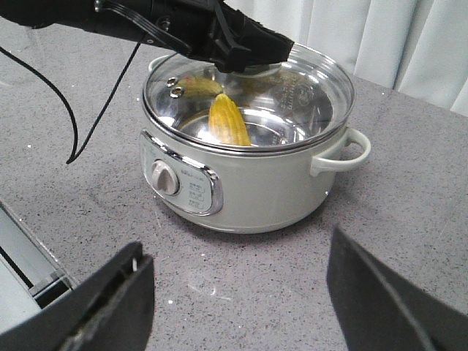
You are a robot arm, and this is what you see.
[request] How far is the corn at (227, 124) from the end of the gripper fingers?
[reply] Roughly 335 millimetres
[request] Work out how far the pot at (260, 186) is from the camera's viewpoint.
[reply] Roughly 355 millimetres
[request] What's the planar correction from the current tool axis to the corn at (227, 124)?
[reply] Left: 11 millimetres, then down: 35 millimetres
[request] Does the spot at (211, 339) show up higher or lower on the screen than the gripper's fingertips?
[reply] Lower
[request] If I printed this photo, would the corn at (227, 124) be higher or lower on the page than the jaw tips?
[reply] Higher
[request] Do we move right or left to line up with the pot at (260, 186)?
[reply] Right
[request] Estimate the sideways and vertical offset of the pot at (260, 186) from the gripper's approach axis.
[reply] Right: 24 millimetres, then down: 72 millimetres
